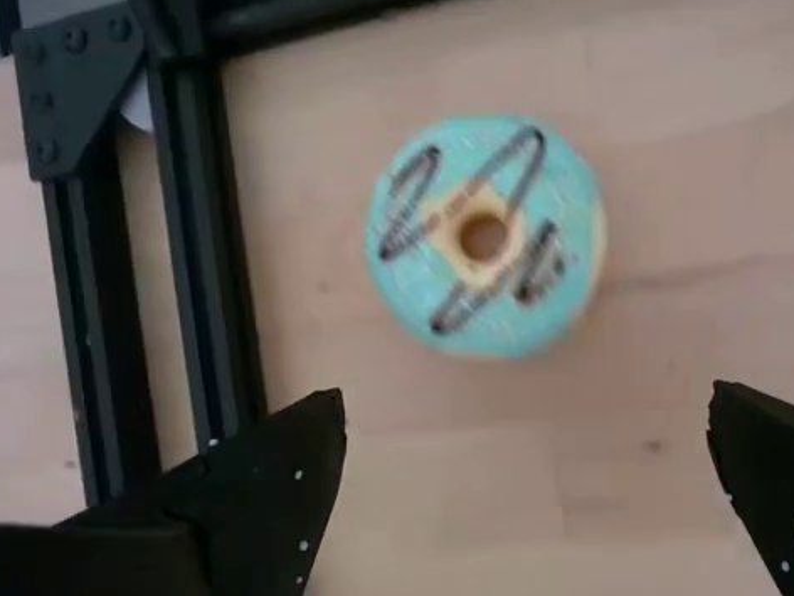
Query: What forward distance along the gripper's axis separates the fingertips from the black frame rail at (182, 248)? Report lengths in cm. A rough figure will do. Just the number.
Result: 11
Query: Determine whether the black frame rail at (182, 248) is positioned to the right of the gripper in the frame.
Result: no
